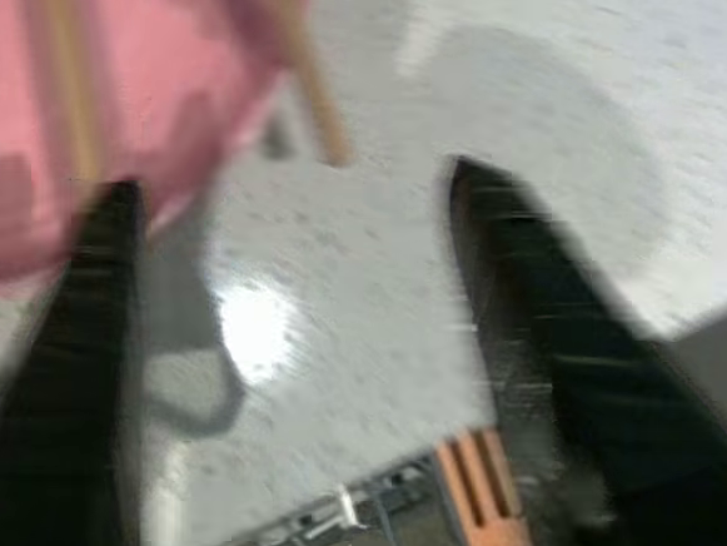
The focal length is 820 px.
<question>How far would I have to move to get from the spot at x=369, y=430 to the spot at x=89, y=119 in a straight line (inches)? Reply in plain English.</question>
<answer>The 3D distance between the spot at x=369, y=430 and the spot at x=89, y=119 comes to 4.5 inches.</answer>
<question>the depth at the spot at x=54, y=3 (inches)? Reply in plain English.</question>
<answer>The spot at x=54, y=3 lies at roughly 7.7 inches from the camera.</answer>
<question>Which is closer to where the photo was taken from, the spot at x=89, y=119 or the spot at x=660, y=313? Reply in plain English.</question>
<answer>Between the spot at x=89, y=119 and the spot at x=660, y=313, the one that comes first in depth is the spot at x=89, y=119.</answer>
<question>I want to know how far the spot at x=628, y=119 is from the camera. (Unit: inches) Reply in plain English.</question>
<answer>The camera is separated from the spot at x=628, y=119 by 9.9 inches.</answer>
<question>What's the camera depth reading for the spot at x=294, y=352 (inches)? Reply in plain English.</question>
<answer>The distance from the camera to the spot at x=294, y=352 is 8.9 inches.</answer>
